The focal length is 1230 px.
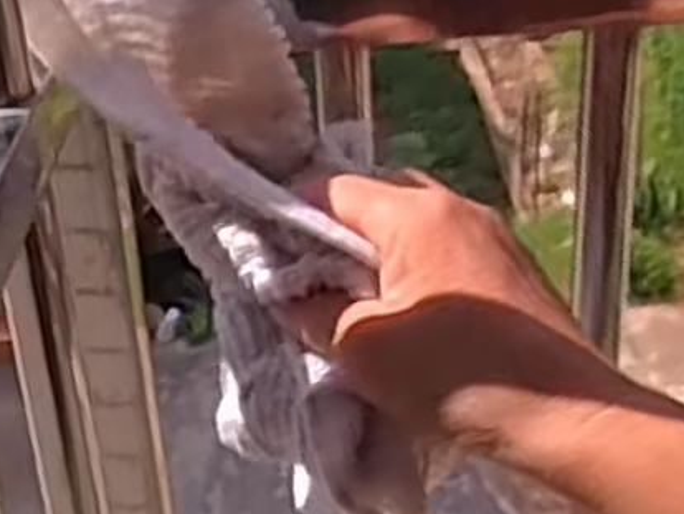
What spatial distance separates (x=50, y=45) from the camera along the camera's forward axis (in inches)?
14.19

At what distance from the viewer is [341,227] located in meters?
0.380

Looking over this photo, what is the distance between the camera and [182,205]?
411 mm

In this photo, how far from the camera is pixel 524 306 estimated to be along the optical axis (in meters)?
0.357

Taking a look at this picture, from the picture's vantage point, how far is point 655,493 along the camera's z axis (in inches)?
13.01

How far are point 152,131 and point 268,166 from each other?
0.208ft

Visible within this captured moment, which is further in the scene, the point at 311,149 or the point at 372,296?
the point at 311,149

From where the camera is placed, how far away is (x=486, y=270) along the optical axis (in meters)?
0.360

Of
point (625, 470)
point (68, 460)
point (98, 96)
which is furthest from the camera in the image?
point (68, 460)

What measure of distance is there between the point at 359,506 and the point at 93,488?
0.325 feet

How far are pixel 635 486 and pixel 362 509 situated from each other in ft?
0.273

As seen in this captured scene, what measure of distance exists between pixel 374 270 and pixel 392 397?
40mm

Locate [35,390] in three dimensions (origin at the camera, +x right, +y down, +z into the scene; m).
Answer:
(-0.099, 0.043, 0.389)

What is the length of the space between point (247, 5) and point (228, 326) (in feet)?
0.358

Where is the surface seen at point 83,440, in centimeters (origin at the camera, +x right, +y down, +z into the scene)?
(-8.7, 6.2, 40.6)

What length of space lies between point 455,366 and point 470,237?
39 millimetres

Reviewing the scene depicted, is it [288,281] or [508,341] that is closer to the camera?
[508,341]

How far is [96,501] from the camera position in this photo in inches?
16.39

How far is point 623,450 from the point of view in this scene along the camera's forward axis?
1.090 ft

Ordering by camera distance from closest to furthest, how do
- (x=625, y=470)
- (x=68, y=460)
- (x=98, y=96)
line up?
(x=625, y=470) < (x=98, y=96) < (x=68, y=460)

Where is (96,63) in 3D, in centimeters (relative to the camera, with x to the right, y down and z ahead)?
(-7.5, -5.9, 37.0)

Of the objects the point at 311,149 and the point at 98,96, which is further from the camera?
the point at 311,149

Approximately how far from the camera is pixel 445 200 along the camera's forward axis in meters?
0.374
